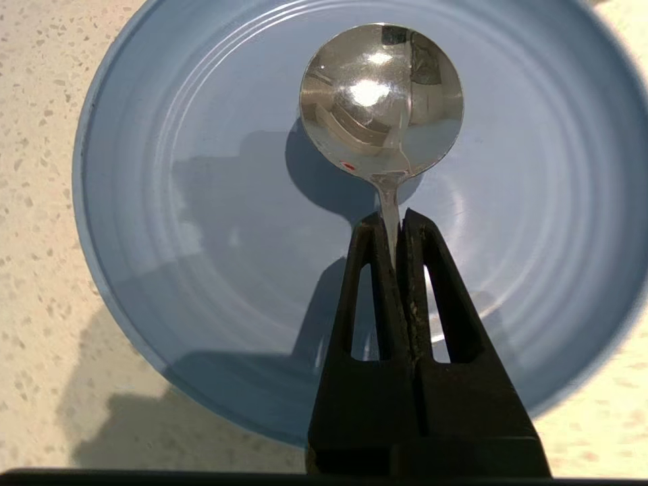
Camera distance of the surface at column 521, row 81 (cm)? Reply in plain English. The surface at column 521, row 81 appears at a camera distance of 20.3 cm.
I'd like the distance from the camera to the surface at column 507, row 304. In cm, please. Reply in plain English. The distance from the camera to the surface at column 507, row 304 is 18.1 cm.
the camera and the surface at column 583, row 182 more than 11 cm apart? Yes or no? Yes
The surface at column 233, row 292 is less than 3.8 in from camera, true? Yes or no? No
